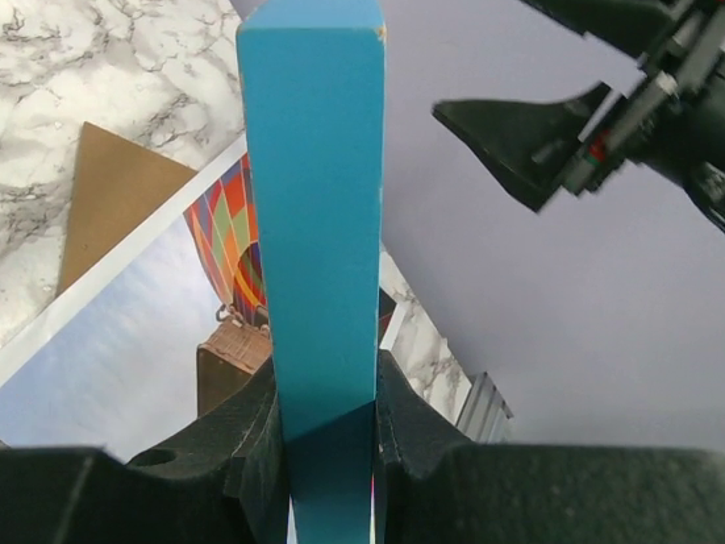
### Depth estimate for pixel column 612, row 67, please. I need it in inches.
Approx. 22.0 inches.

### Estimate the distance from the camera to pixel column 86, row 224. I need it in inches.
Approx. 15.7 inches.

### How far is pixel column 674, row 358 from where the picture was taken (inches)?
Approx. 26.3 inches.

### How far does pixel column 215, row 233 sit from pixel column 612, row 67 (inches)?
Approx. 17.8 inches.

### Which is the more distant of pixel column 296, row 28 and pixel column 215, row 233?
Pixel column 215, row 233.

### Work out how far pixel column 296, row 28 is from pixel column 365, row 48. I need it in inches.
Approx. 0.4 inches.

### Report the depth value at pixel column 70, row 52. I need it in inches.
Approx. 17.8 inches.

